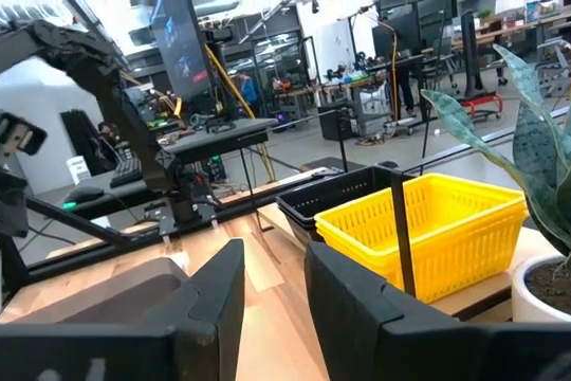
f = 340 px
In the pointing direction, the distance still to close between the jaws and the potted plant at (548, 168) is 5.0 inches.
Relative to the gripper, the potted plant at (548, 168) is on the right.
